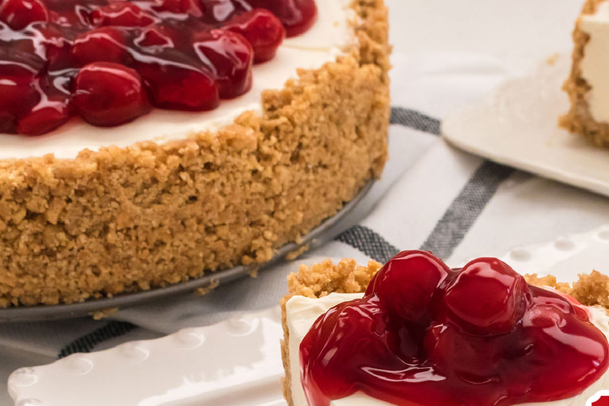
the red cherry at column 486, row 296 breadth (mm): 18
